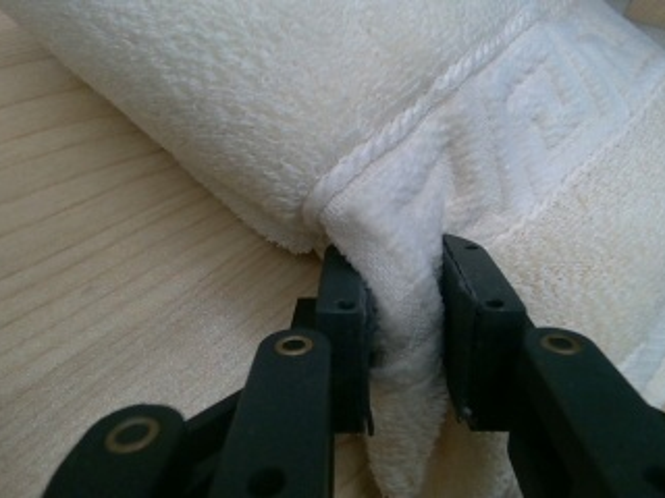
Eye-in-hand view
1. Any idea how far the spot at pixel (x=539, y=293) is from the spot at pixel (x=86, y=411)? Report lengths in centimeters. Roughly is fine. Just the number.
10
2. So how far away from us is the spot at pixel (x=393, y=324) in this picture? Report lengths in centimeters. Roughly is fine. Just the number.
9
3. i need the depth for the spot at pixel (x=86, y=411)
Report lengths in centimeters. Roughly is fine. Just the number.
10
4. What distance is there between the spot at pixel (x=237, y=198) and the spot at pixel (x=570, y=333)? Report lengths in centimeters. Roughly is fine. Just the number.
8
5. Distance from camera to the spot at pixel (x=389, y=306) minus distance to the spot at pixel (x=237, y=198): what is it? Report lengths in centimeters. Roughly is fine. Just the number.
-3
